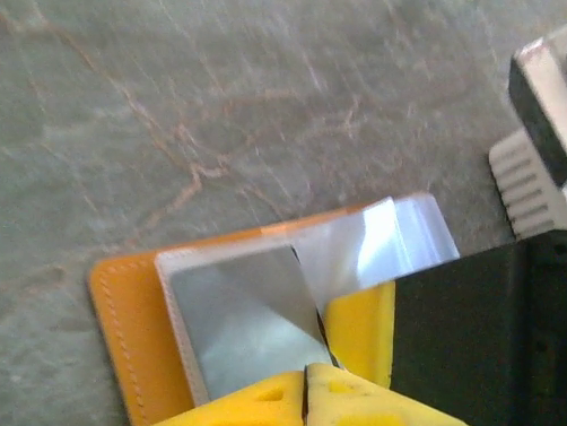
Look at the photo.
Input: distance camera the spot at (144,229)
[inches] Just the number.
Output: 5.3
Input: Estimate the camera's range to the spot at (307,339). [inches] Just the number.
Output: 5.7
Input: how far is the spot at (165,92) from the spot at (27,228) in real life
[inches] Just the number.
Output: 2.6
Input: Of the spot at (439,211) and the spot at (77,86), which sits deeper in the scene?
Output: spot at (439,211)
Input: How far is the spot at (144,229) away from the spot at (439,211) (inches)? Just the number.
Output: 5.5
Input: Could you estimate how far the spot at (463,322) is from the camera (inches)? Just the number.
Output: 4.4
